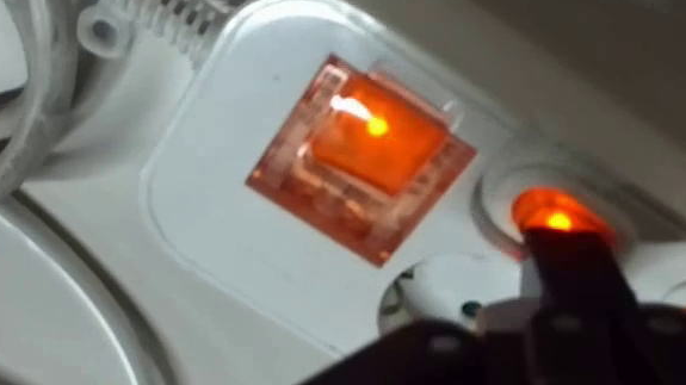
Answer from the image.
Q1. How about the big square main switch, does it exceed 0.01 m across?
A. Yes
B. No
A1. A

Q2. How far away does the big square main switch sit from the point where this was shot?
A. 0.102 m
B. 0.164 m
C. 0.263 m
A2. B

